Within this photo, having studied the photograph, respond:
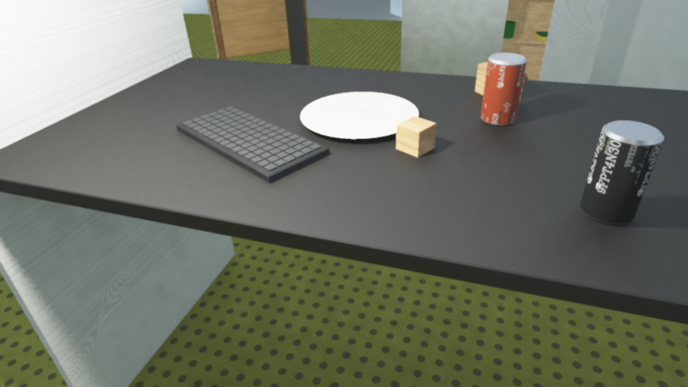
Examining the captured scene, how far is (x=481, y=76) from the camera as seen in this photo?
0.99 metres

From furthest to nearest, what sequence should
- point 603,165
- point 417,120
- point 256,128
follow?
point 256,128
point 417,120
point 603,165

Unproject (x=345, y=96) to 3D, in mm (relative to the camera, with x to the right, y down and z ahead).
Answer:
(3, -211, 987)

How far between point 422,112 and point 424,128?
0.621ft

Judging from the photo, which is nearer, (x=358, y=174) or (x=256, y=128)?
(x=358, y=174)

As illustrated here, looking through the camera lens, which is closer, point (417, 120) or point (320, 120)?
point (417, 120)

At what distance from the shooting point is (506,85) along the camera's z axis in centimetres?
81.4

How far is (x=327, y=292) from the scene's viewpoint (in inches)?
61.81

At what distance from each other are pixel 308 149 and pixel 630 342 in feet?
3.94

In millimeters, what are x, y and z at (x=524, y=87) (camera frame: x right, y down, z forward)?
(411, -242, 1031)

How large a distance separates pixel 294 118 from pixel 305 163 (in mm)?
206

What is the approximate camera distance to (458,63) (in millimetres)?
2355

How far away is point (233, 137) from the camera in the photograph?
0.82 metres

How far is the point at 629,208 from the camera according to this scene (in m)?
0.57

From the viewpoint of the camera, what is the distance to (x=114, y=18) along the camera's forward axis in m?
1.06

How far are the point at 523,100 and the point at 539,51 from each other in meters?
1.95

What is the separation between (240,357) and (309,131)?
2.677 ft

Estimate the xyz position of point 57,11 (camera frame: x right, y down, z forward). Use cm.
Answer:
(-58.4, -37.2, 92.7)

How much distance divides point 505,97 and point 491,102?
0.092ft

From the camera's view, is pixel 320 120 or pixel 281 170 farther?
pixel 320 120

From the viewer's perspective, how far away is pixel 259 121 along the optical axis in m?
0.88

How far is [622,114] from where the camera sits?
34.83 inches

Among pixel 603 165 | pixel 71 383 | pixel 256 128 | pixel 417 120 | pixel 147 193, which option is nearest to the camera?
pixel 603 165
